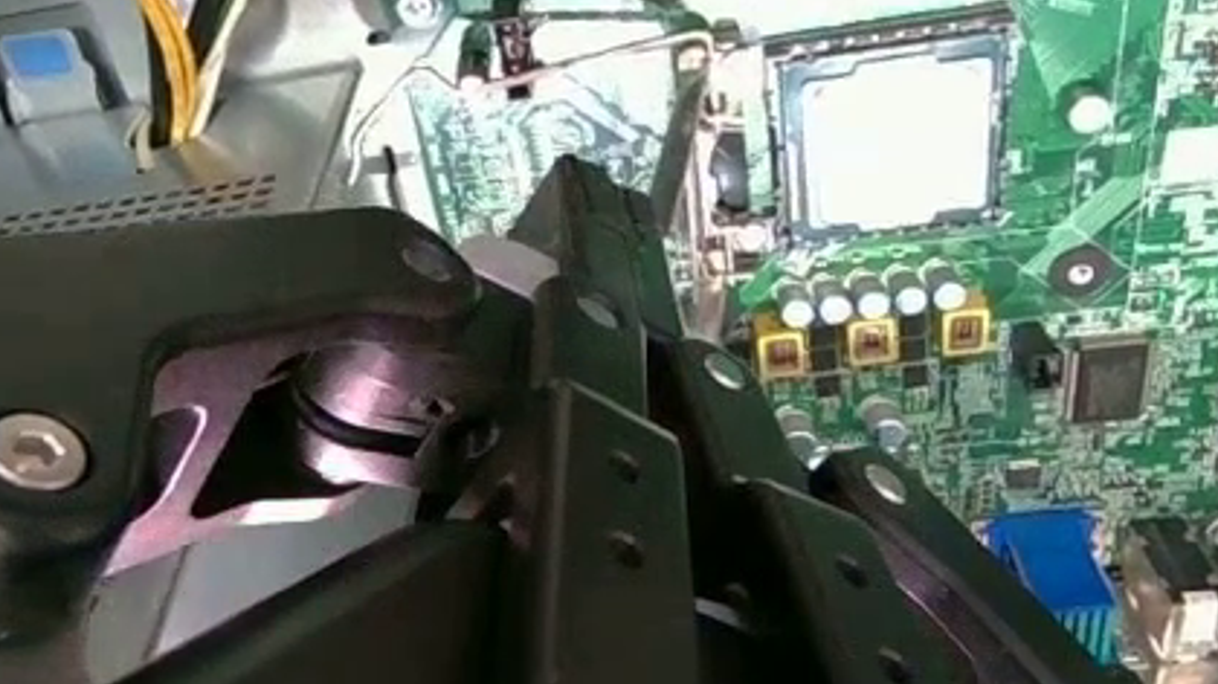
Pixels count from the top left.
Quick check: is the cpu more than 2.7 cm wide? Return a boolean.
true
If the cpu located at 891,131 marks the destination, how far should the socket located at 726,140 travel left/right, up/down and forward/back as the camera sees it?
right by 2.9 cm, then up by 0.1 cm, then back by 0.6 cm
